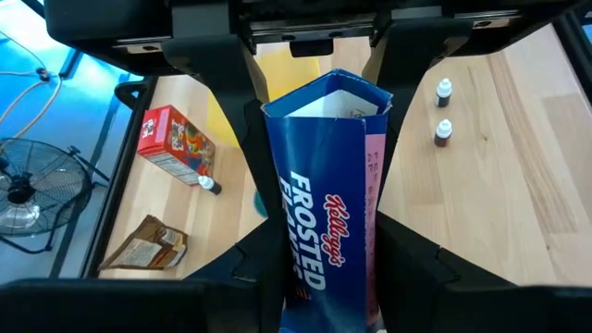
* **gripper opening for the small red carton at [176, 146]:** 7.9 cm
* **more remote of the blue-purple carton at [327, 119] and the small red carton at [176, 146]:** the small red carton
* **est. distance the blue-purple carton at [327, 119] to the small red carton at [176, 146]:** 39.2 cm
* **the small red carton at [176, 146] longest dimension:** 12.3 cm
